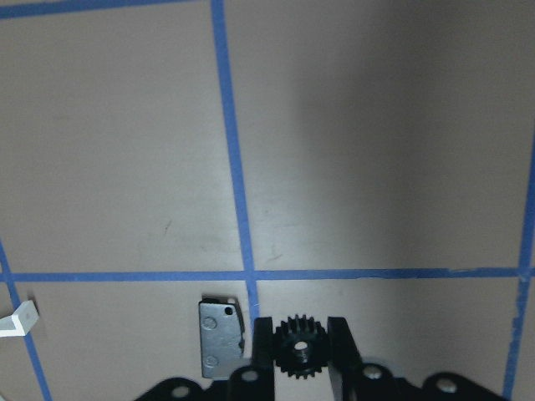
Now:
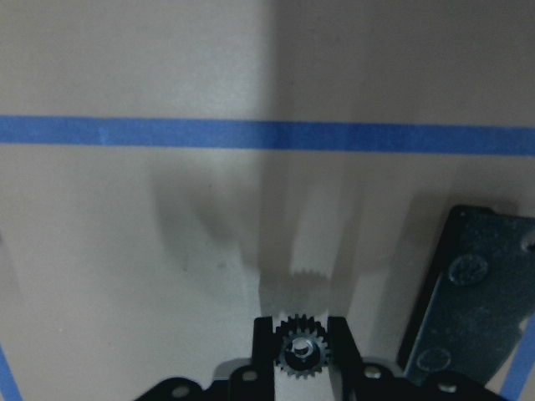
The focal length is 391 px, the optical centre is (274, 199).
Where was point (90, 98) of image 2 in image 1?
[74, 249]
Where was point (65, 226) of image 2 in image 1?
[67, 294]
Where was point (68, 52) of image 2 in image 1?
[66, 236]
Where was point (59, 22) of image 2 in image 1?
[63, 228]
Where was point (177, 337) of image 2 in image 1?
[114, 340]
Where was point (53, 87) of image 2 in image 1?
[62, 246]
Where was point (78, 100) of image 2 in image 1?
[70, 250]
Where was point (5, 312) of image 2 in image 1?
[44, 330]
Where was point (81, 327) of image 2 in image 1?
[74, 336]
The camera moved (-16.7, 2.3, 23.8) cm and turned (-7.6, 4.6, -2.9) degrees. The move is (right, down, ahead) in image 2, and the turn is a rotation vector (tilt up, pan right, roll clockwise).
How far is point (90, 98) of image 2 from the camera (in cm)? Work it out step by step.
Same point in image 1: (74, 249)
Lens distortion: small
With the camera's turn undone = (74, 249) rotated by (7.6, -4.6, 2.9) degrees = (33, 187)
Shift in y = 187 - 98 = 89 px
Pixels from centre = 187 - 199 = -12 px
Depth = (focal length × move down - pixels from centre × move ahead) / shift = (391 × 2.3 - (-12) × 23.8) / 89 = (899.3 - (-285.6)) / 89 = 1184.9 / 89 = 13.3 cm
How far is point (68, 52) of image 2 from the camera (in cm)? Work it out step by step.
Same point in image 1: (66, 236)
Lens distortion: small
With the camera's turn undone = (66, 236) rotated by (7.6, -4.6, 2.9) degrees = (24, 173)
Shift in y = 173 - 52 = 121 px
Pixels from centre = 173 - 199 = -26 px
Depth = (focal length × move down - pixels from centre × move ahead) / shift = (391 × 2.3 - (-26) × 23.8) / 121 = (899.3 - (-618.8)) / 121 = 1518.1 / 121 = 12.5 cm
